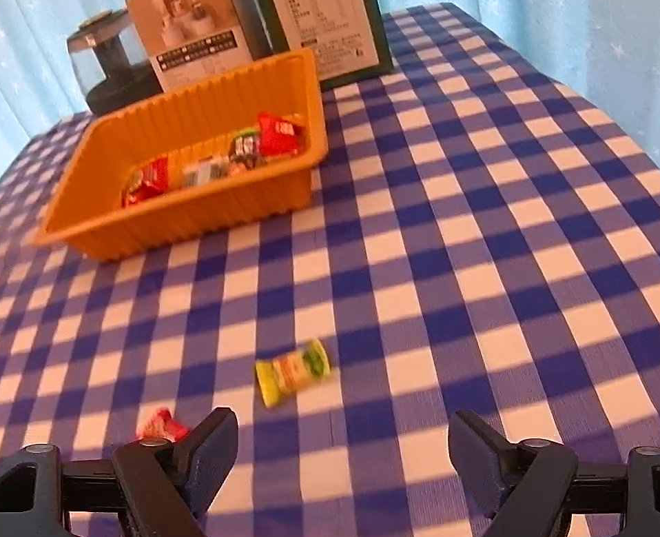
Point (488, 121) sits 18 in from the camera.
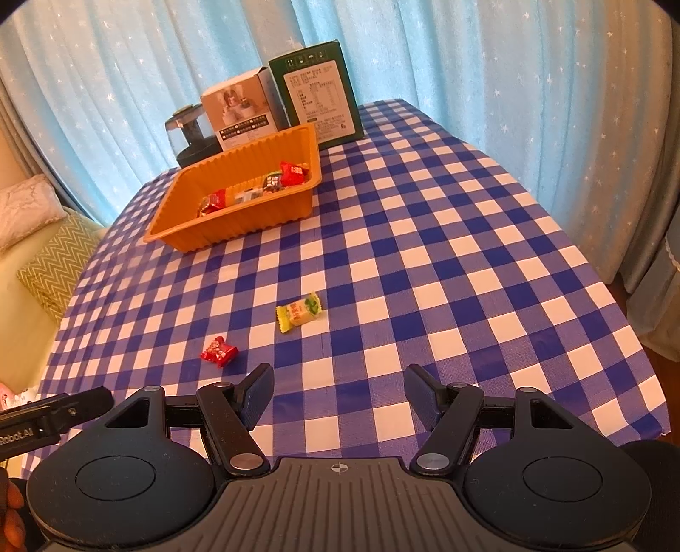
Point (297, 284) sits 14 in from the camera.
